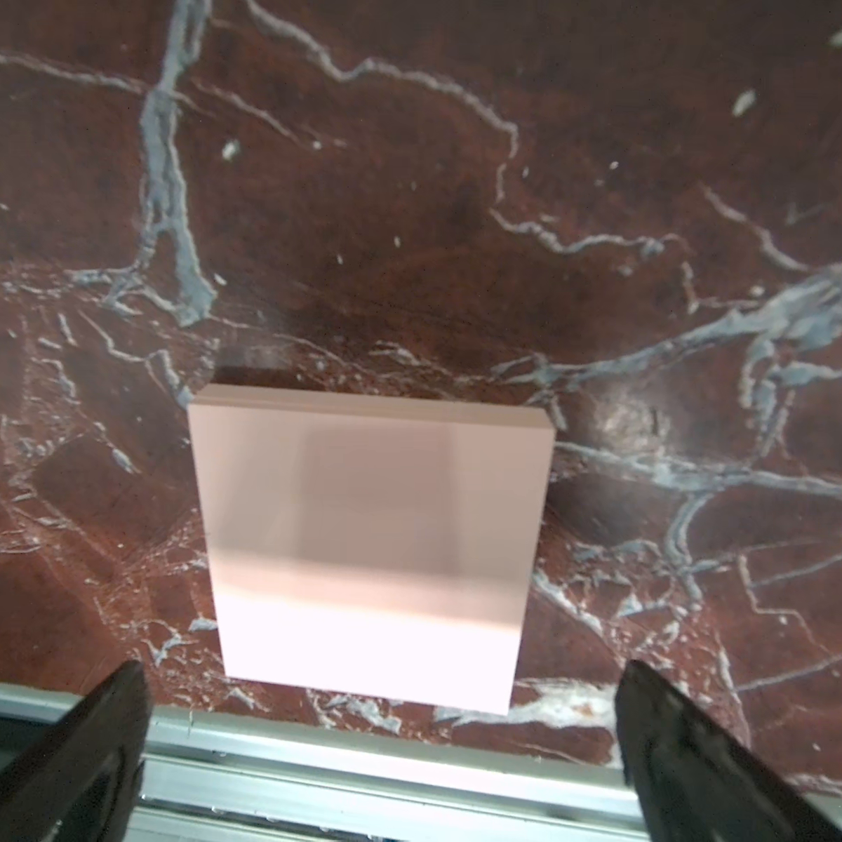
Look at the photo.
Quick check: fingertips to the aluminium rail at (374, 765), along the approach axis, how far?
around 1 in
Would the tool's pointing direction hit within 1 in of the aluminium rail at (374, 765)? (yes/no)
no
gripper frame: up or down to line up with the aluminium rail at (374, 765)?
down
